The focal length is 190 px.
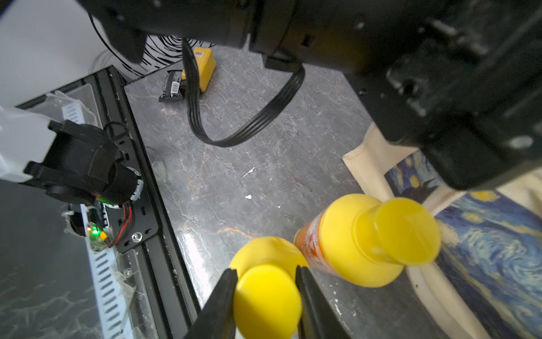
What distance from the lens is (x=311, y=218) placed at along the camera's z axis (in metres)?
0.319

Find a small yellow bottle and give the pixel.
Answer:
(264, 252)

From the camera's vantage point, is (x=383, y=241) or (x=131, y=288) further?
(x=131, y=288)

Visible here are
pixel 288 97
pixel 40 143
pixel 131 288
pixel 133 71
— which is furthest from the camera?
pixel 133 71

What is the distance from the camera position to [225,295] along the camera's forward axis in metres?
0.074

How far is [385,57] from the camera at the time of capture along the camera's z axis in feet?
0.236

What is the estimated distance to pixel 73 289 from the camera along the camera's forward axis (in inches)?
11.48

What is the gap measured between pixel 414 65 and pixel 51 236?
50.7 cm

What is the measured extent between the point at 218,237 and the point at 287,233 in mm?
114

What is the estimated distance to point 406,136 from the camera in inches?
2.70

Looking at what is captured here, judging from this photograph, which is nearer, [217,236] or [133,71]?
[217,236]

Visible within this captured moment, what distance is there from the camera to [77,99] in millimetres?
428

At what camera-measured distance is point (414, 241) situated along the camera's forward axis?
8.1 cm

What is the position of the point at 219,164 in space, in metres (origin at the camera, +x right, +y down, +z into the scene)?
(-0.087, -0.007, 0.360)

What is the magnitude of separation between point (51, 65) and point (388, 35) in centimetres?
63.2

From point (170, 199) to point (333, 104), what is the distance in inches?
14.37

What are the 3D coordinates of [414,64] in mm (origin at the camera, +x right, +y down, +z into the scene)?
(52, -34, 66)

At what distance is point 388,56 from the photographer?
7.2 cm
